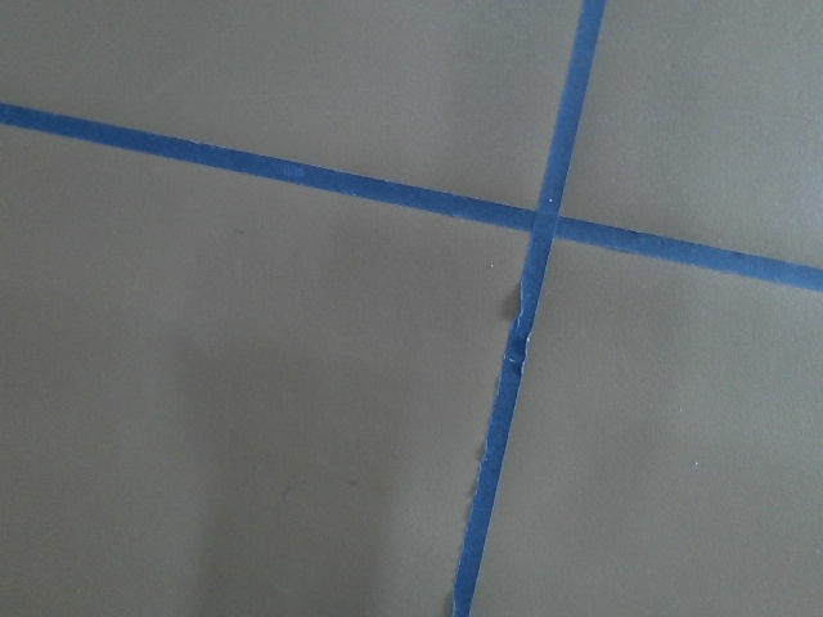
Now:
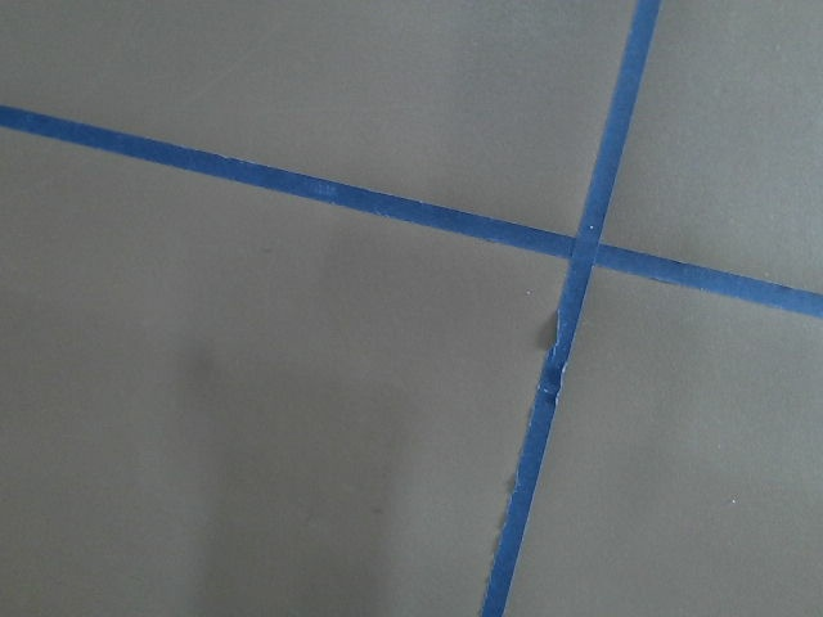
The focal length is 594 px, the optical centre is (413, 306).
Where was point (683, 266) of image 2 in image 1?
[640, 235]
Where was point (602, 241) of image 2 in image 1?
[561, 213]
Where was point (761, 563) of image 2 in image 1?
[726, 522]
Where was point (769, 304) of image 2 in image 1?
[724, 269]
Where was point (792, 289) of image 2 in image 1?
[746, 255]
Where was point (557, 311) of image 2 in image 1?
[520, 283]
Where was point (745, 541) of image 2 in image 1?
[709, 501]
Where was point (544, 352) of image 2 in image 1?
[509, 323]
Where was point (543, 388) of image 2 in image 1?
[509, 358]
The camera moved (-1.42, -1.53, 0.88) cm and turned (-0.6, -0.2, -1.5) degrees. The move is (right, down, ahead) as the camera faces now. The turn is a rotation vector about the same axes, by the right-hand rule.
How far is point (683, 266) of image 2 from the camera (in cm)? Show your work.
Same point in image 1: (640, 235)
Lens distortion: small
Without the rotation = (640, 235) rotated by (0.6, 0.2, 1.5) degrees = (645, 235)
Parallax in x = 645 - 683 = -38 px
Pixels from centre = 645 - 413 = 232 px
Depth = (focal length · move right - pixels from centre · move ahead) / parallax = (594 · (-1.42) - 232 · 0.88) / (-38) = (-843.48 - 204.16) / (-38) = -1047.64 / (-38) = 27.6 cm
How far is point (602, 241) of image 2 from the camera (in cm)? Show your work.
Same point in image 1: (561, 213)
Lens distortion: small
Without the rotation = (561, 213) rotated by (0.6, 0.2, 1.5) degrees = (566, 210)
Parallax in x = 566 - 602 = -36 px
Pixels from centre = 566 - 413 = 153 px
Depth = (focal length · move right - pixels from centre · move ahead) / parallax = (594 · (-1.42) - 153 · 0.88) / (-36) = (-843.48 - 134.64) / (-36) = -978.12 / (-36) = 27.2 cm
